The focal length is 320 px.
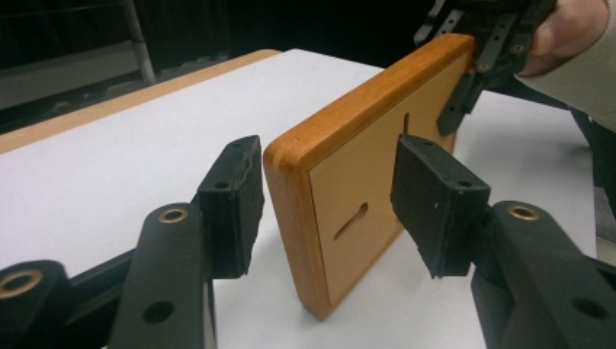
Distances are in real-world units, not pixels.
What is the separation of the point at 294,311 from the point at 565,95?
0.31 meters

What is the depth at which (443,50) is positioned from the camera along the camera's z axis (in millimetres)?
206

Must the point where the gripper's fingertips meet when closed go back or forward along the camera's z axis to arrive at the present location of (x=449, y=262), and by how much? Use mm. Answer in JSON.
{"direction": "back", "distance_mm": 24}

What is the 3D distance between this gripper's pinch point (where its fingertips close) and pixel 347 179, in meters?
0.05

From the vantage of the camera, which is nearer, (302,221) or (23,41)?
(302,221)

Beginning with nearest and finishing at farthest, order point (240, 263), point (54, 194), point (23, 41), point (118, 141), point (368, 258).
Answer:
point (240, 263) → point (368, 258) → point (54, 194) → point (118, 141) → point (23, 41)

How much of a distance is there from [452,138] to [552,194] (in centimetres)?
13.5

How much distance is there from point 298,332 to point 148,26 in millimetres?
2082

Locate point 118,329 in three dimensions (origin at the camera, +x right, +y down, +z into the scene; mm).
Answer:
(-28, 23, 46)

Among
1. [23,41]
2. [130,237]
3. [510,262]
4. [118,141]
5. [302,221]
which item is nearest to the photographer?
[510,262]

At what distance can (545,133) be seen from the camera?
40.0cm

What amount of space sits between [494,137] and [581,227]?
0.15 m

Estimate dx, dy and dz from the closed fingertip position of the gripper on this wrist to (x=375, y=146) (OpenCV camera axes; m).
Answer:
(0.031, -0.010, 0.059)

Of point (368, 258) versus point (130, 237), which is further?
point (130, 237)

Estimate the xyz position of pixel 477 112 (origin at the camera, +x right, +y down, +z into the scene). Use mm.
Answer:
(238, -87, 442)

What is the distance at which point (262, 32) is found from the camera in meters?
1.31

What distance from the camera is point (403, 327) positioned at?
0.625 ft

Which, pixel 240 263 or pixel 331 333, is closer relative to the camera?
pixel 240 263

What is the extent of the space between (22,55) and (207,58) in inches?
39.74

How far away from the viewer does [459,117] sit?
0.737 feet

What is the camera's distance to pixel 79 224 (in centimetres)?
25.1

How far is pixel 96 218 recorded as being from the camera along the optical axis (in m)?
0.26

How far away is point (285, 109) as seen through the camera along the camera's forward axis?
429mm

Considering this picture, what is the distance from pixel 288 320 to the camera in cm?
19.3

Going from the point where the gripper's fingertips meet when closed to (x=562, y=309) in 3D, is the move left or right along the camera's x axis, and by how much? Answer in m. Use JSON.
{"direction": "right", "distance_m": 0.035}

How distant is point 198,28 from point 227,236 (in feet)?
7.61

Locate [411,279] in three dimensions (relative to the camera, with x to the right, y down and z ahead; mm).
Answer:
(72, 73, 218)
